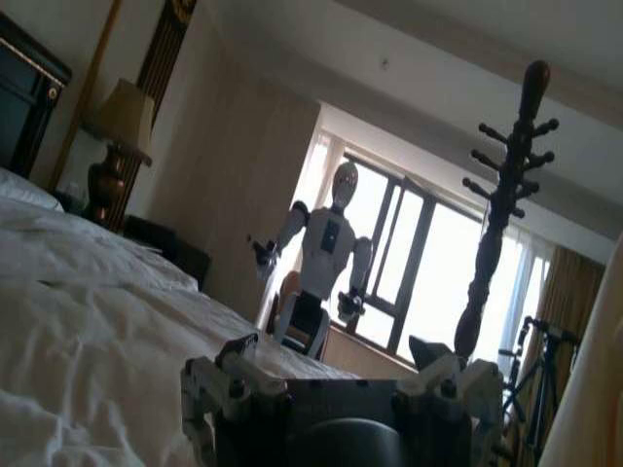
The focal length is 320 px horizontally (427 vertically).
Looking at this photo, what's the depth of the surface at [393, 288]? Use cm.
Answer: About 446.9 centimeters
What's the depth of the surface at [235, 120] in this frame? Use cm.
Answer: About 362.3 centimeters
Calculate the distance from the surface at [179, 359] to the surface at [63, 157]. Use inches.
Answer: About 72.7 inches
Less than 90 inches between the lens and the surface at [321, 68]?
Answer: No
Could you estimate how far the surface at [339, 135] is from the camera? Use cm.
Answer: About 416.7 centimeters
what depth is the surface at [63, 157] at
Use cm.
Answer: About 199.1 centimeters
